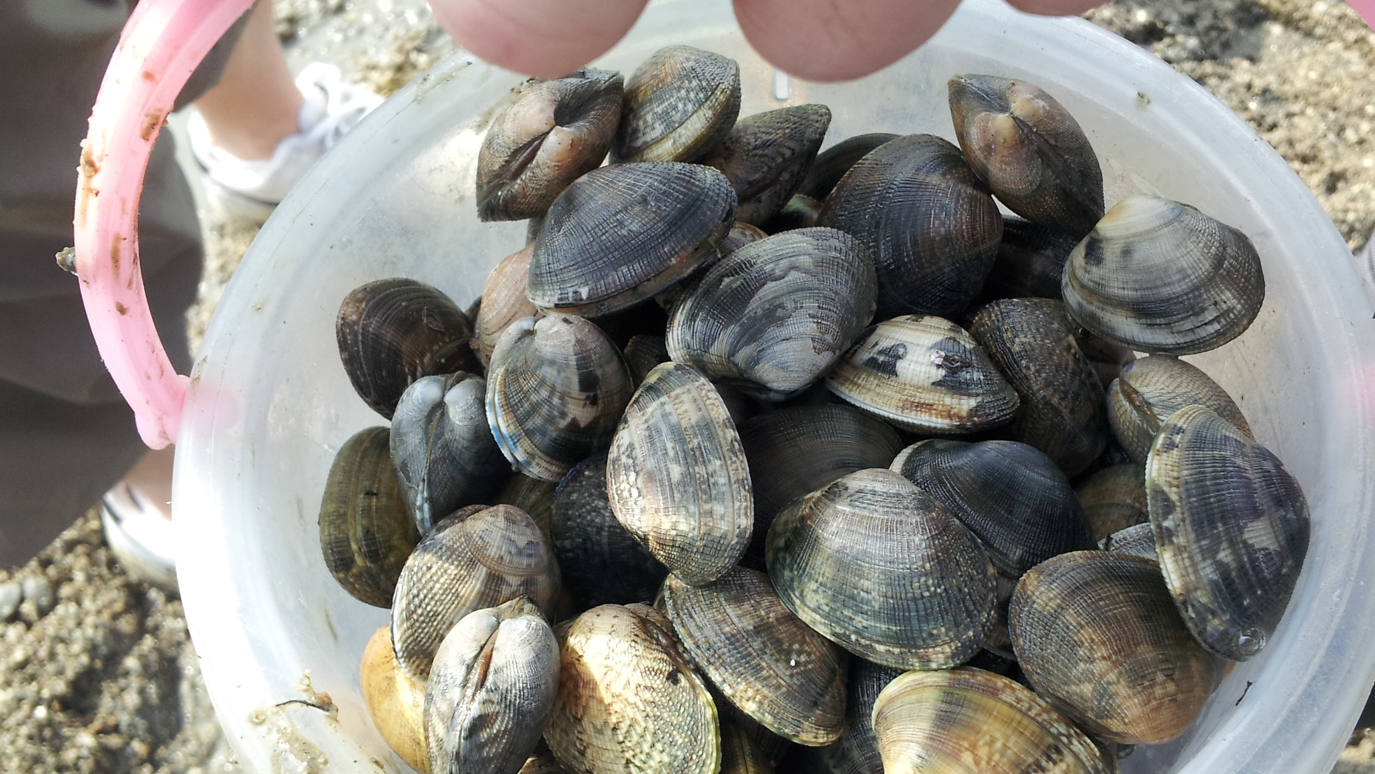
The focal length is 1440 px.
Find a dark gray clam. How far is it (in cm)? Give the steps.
Location: (1227, 530)
Edges: (1197, 407), (1253, 656)
Apparent span = √((1253 − 1197)² + (656 − 407)²) = 255 px
Real span ≈ 3.7 cm
Distance from the camera = focal length × real span ÷ apparent span = 1440 × 3.7 ÷ 255 = 20.9 cm
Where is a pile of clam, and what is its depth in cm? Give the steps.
Location: (804, 498)
Edges: (327, 558), (1261, 445)
Apparent span = √((1261 − 327)² + (558 − 445)²) = 941 px
Real span ≈ 15.1 cm
Distance from the camera = focal length × real span ÷ apparent span = 1440 × 15.1 ÷ 941 = 23.1 cm
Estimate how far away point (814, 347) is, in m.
0.231
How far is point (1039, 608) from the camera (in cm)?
21.6
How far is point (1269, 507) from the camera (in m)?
0.210
